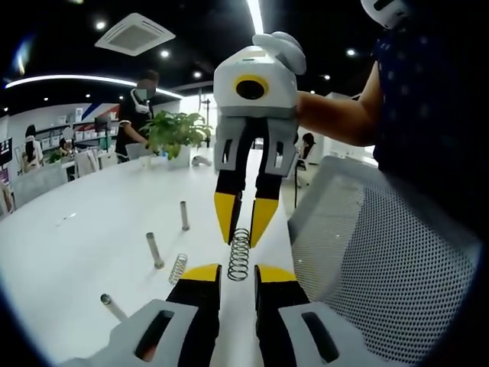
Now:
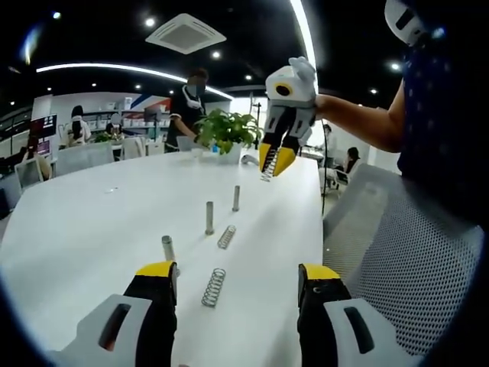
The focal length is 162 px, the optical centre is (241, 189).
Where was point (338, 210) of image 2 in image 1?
[303, 209]
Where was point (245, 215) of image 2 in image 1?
[198, 232]
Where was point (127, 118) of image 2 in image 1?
[79, 130]
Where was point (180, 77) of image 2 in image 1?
[130, 81]
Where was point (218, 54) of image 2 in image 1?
[166, 53]
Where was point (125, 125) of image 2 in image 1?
[78, 139]
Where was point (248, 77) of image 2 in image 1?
[197, 74]
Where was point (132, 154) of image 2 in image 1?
[86, 170]
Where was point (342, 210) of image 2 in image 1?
[308, 210]
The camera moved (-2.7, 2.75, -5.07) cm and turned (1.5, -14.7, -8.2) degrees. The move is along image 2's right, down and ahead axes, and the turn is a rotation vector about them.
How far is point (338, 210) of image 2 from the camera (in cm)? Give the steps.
In image 1: (303, 209)
Lens distortion: too large to triangulate
Depth by eye ~ 33.1 cm
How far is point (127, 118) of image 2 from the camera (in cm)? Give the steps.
In image 1: (79, 130)
Lens distortion: too large to triangulate
Depth by eye ~ 330.0 cm
